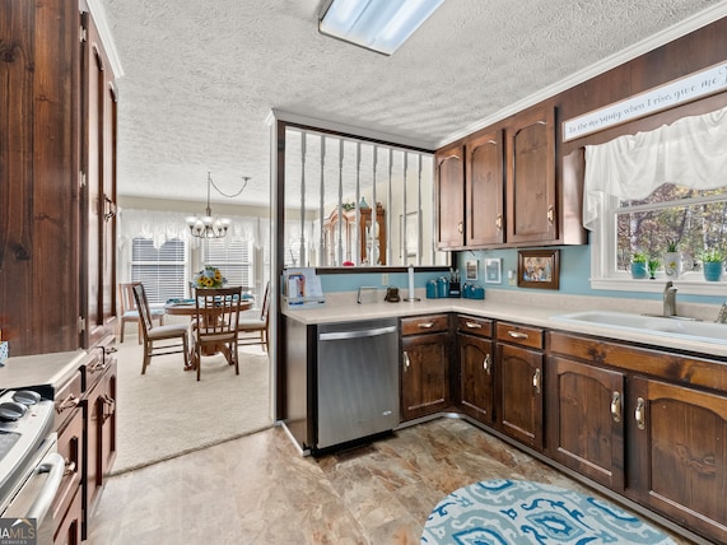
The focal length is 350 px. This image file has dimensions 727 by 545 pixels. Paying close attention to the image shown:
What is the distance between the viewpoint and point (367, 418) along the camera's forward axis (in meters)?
2.46

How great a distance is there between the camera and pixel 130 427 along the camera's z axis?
8.94 ft

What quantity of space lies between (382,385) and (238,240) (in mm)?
5292

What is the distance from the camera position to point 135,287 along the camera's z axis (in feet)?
13.5

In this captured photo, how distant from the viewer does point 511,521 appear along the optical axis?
1723 mm

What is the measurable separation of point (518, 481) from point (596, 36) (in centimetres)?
253

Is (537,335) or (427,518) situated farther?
(537,335)

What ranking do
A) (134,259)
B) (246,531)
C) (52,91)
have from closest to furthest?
(52,91) < (246,531) < (134,259)

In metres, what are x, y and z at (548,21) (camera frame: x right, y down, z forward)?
(0.95, -1.29, 1.82)

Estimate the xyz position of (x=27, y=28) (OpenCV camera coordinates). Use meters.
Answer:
(-1.27, -0.92, 1.33)

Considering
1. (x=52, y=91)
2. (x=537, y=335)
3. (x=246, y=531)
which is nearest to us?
(x=52, y=91)

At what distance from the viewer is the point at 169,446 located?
2465mm

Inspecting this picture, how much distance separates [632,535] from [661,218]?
178cm

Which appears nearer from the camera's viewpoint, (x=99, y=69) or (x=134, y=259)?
(x=99, y=69)

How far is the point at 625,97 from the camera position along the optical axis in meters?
2.09

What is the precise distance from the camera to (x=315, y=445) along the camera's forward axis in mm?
2324

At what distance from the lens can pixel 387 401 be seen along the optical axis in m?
2.54

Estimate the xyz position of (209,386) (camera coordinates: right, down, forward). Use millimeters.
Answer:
(-1589, 1175, 3658)

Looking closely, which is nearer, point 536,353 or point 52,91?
point 52,91

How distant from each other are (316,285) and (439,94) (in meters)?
1.71

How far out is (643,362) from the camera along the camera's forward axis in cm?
170

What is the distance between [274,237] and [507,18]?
204 centimetres

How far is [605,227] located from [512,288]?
851 mm
